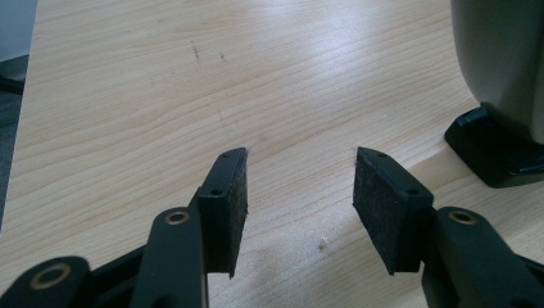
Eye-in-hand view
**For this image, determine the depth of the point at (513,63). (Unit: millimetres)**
80 mm

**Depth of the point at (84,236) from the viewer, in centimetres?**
16.1 cm

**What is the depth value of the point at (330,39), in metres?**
0.252 m

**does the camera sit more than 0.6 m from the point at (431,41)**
nope

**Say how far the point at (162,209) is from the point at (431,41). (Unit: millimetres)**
253 mm

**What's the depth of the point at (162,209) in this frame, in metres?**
0.167 m

